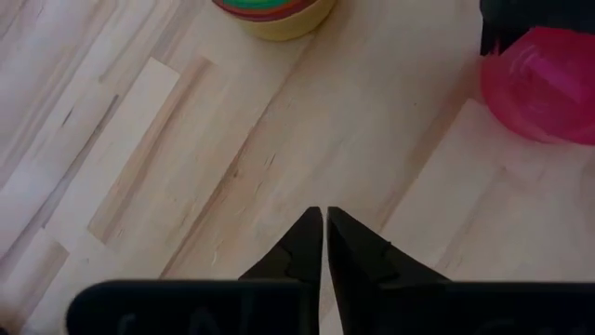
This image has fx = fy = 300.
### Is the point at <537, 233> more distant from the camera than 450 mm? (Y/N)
N

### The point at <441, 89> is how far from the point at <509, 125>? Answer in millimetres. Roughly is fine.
about 57 mm

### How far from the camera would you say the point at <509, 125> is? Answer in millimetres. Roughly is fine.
about 228 mm

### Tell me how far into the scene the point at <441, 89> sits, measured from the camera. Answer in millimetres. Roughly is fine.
about 245 mm

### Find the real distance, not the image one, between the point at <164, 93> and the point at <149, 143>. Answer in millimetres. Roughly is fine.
about 51 mm

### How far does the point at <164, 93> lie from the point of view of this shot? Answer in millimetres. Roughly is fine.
about 294 mm

